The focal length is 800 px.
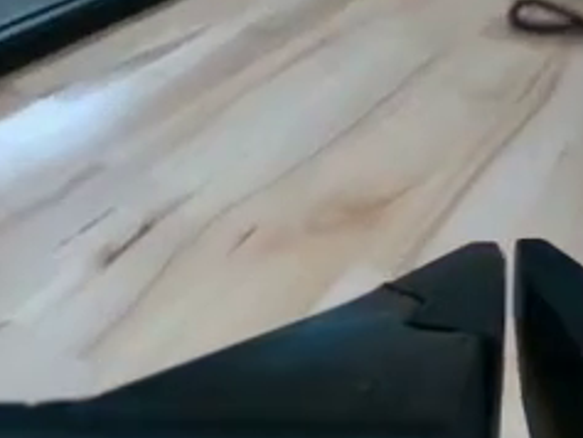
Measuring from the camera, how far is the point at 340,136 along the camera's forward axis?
0.388 meters

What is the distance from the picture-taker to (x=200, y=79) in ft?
1.431

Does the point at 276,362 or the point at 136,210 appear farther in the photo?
the point at 136,210

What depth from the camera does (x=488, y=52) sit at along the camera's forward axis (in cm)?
45.5

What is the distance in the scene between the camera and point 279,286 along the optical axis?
30.8 centimetres

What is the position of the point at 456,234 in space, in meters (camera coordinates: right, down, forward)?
(0.068, 0.007, 0.326)

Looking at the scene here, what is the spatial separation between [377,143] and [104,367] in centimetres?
16.6

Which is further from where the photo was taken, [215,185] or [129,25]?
[129,25]

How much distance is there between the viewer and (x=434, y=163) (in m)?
0.368

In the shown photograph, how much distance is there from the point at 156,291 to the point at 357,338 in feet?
0.795

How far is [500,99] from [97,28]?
0.240 metres

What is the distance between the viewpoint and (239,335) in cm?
29.0

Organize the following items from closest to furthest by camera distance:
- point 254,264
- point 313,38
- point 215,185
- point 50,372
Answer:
point 50,372 < point 254,264 < point 215,185 < point 313,38

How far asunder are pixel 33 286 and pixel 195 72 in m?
0.171

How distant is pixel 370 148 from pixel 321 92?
0.060m

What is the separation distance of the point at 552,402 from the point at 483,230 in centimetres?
25.5

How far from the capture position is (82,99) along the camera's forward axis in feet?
1.382

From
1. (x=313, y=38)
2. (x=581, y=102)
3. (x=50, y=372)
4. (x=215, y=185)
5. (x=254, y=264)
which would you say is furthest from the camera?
(x=313, y=38)

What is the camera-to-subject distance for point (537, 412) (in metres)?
0.086

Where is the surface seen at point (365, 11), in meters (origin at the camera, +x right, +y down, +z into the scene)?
(0.048, -0.134, 0.505)

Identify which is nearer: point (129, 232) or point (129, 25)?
point (129, 232)

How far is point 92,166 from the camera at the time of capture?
1.230 feet

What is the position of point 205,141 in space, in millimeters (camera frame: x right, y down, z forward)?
(-39, -37, 389)
